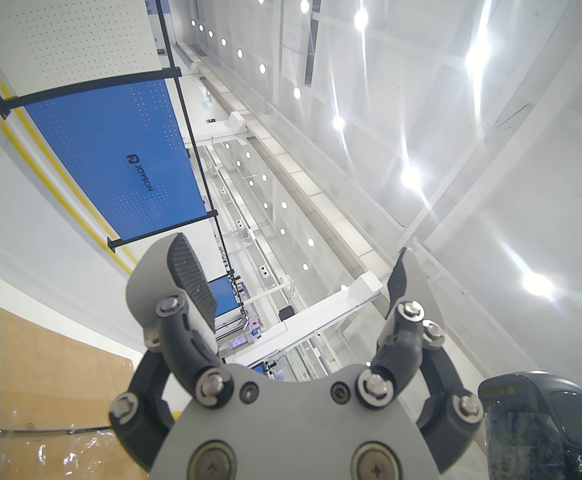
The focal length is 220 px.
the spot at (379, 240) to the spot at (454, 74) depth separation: 3.45 metres.
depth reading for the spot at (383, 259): 7.00 metres.
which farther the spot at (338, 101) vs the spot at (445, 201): The spot at (338, 101).
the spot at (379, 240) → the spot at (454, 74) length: 4.58 metres.
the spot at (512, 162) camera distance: 3.43 metres.
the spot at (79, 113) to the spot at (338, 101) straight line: 6.28 metres.
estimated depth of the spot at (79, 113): 1.41 metres.
